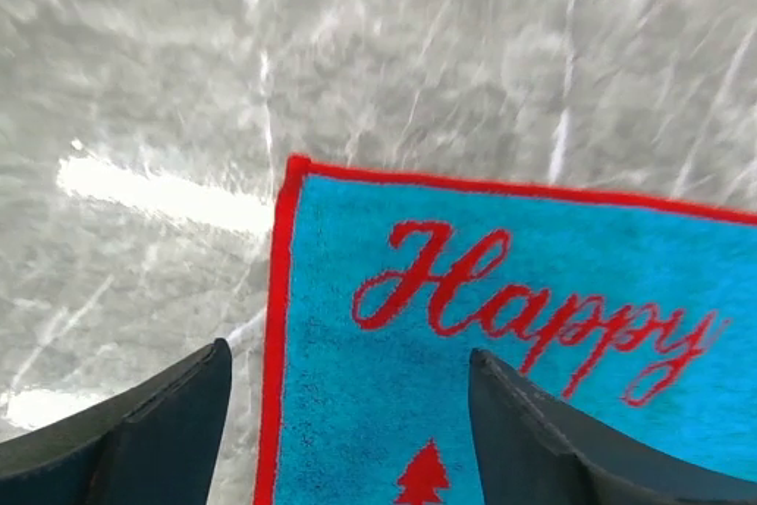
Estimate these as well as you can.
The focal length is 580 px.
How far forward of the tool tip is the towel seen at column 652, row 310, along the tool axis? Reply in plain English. Approx. 8.1 cm.
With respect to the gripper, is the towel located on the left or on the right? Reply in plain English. right
